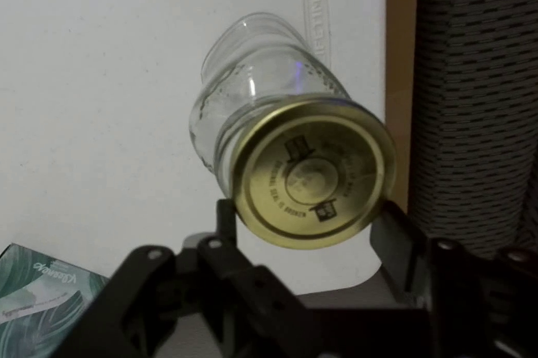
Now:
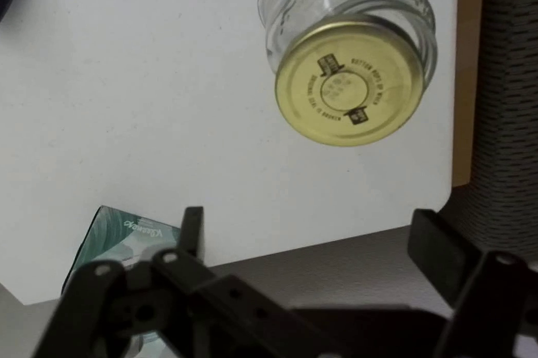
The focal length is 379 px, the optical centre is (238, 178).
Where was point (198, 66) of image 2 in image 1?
[123, 107]
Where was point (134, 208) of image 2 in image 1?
[49, 249]
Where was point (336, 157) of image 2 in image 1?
hidden
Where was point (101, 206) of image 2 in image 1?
[11, 244]
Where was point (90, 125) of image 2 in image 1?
[3, 156]
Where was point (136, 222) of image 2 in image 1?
[48, 265]
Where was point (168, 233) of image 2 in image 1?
[84, 280]
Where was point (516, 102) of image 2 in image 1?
[449, 172]
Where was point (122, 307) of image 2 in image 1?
on the gripper
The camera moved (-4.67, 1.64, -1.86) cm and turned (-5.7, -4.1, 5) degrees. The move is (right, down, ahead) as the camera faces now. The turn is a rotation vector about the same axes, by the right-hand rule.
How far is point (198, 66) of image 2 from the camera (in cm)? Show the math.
Same point in image 1: (123, 107)
Lens distortion: small
With the camera's turn undone = (123, 107) rotated by (5.7, 4.1, -5) degrees = (142, 78)
Disparity in x = 142 − 198 = -56 px
Pixels from centre = 142 − 238 = -96 px
Depth = (focal length × move right − pixels from centre × move ahead) / disparity = (379 × (-4.67) − (-96) × (-1.86)) / (-56) = (-1769.93 − 178.56) / (-56) = -1948.49 / (-56) = 34.8 cm
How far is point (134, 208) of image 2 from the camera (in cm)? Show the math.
Same point in image 1: (49, 249)
Lens distortion: small
With the camera's turn undone = (49, 249) rotated by (5.7, 4.1, -5) degrees = (89, 223)
Disparity in x = 89 − 134 = -45 px
Pixels from centre = 89 − 238 = -149 px
Depth = (focal length × move right − pixels from centre × move ahead) / disparity = (379 × (-4.67) − (-149) × (-1.86)) / (-45) = (-1769.93 − 277.14) / (-45) = -2047.07 / (-45) = 45.5 cm
